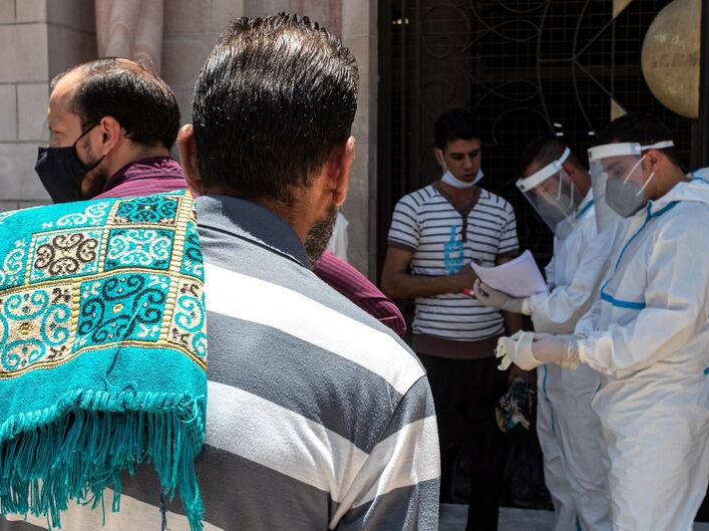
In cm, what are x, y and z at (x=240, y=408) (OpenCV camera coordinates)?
(-13, 16, 109)

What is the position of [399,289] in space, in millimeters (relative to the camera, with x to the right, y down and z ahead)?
(216, 115, 4774)

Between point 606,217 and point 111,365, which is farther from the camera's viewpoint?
point 606,217

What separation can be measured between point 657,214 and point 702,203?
0.53 ft

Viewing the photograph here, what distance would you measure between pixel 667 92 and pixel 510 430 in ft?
6.60

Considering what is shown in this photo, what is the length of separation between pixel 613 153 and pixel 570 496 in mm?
1696

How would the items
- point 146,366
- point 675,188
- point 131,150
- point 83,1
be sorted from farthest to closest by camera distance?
point 83,1 → point 675,188 → point 131,150 → point 146,366

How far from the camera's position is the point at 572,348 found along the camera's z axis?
3847 mm

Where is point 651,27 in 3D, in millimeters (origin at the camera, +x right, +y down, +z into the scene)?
(1580, -1267, 5302)

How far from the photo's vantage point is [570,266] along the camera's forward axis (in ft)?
15.0

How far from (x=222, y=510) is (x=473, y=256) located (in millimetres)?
3830

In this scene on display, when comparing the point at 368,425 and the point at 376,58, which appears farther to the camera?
the point at 376,58

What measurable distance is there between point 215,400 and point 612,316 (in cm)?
290

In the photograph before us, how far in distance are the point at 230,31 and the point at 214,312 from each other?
431 mm

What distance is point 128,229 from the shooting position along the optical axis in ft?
3.79

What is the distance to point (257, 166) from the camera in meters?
1.25

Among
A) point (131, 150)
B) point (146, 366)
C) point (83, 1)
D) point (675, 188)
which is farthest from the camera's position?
point (83, 1)

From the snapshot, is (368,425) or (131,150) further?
(131,150)

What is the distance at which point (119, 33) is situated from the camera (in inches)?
195

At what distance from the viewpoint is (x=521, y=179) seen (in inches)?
187

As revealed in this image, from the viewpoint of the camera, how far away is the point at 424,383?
1.17 metres

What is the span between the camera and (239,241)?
3.97 feet

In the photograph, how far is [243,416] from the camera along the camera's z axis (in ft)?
3.59
